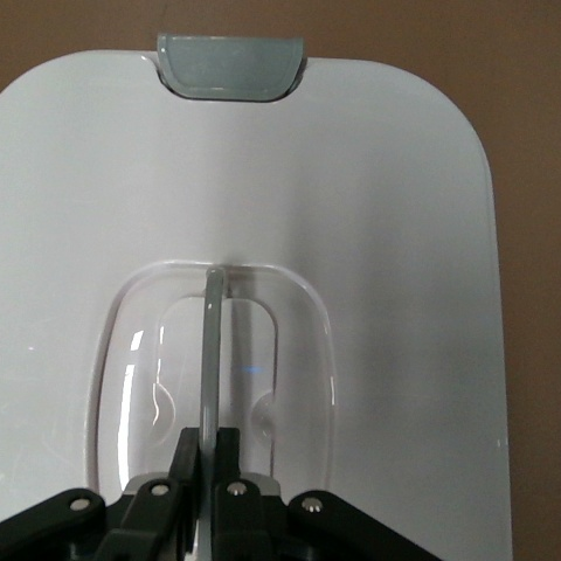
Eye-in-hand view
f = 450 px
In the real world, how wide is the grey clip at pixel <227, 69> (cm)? 2.8 cm
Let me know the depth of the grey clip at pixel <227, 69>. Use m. 0.211 m
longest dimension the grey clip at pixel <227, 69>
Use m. 0.065 m
